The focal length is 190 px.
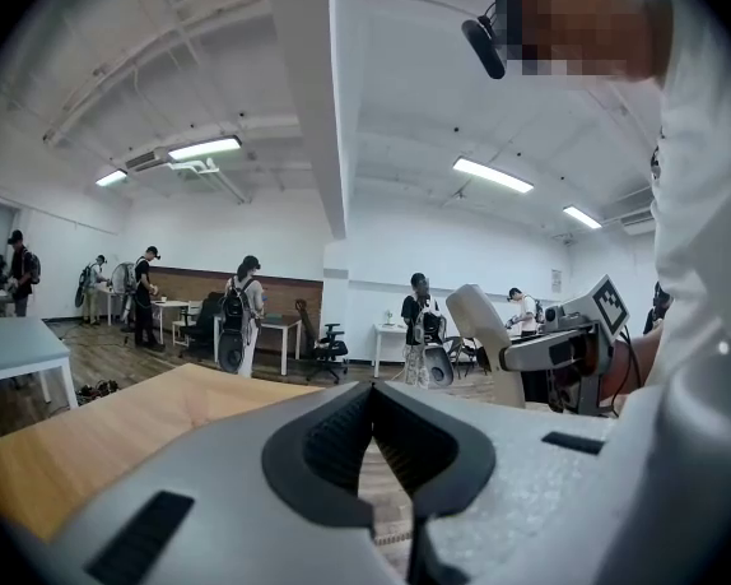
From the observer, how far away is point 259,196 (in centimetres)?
318.8

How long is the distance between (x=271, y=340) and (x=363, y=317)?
5.597 feet

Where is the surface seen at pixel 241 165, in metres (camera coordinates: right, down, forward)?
(-2.083, -2.123, 2.528)

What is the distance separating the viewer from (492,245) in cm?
347.0

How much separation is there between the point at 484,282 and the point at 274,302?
4.007 metres

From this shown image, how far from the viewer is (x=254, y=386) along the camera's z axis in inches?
30.32

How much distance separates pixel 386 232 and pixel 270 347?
2.935m

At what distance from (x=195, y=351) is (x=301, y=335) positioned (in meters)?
1.880

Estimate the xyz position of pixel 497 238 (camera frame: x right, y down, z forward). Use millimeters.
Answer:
(2766, -1119, 3481)

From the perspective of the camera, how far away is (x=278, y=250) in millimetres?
3219

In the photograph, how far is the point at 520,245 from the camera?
139.09 inches

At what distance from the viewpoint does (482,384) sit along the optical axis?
2574 mm

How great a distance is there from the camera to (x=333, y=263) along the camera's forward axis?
3019 millimetres

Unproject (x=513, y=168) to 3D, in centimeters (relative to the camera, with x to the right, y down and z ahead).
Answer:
(233.5, -194.4, 224.3)

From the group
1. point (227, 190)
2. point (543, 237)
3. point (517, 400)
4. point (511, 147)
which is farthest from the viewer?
point (543, 237)

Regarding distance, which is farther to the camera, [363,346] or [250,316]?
[363,346]

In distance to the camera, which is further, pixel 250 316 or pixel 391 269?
pixel 391 269

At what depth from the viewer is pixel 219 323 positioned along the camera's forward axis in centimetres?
252.0

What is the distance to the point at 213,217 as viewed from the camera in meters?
3.085

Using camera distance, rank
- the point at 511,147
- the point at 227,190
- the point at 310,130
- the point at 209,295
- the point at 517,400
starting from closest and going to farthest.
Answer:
the point at 517,400 → the point at 310,130 → the point at 511,147 → the point at 227,190 → the point at 209,295

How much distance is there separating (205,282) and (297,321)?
2.090 metres

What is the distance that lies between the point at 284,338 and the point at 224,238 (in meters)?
2.354
